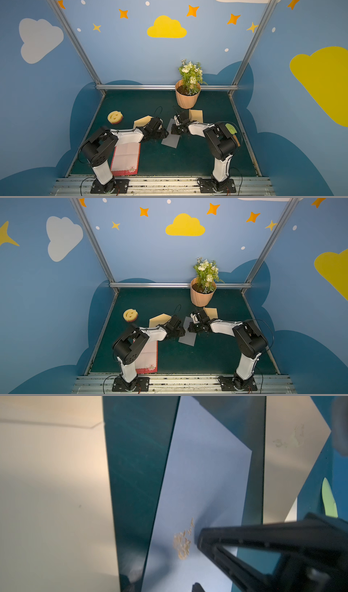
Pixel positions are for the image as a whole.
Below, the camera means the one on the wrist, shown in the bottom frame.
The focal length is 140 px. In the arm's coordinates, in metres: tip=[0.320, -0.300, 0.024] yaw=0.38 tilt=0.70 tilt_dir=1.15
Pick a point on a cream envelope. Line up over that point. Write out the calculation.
Cream envelope: pixel (32, 492)
Where the gripper would land: (156, 577)
Gap right in the image ≈ -0.069 m
Gap up in the image ≈ 0.058 m
Image right, in the arm's axes = (cos(yaw), sin(yaw)) = (cos(0.38), sin(0.38)) = (0.929, 0.371)
Image up, in the arm's axes = (-sin(yaw), cos(yaw)) = (-0.371, 0.929)
Move = gap right × image right + gap up × image up = -0.069 × (0.929, 0.371) + 0.058 × (-0.371, 0.929) = (-0.086, 0.028) m
New position = tip + move = (0.320, -0.300) + (-0.086, 0.028) = (0.234, -0.272) m
Distance to move = √((-0.086)² + 0.028²) = 0.090 m
Lined up before moving (within 0.02 m)? 0.090 ≥ 0.02, so no
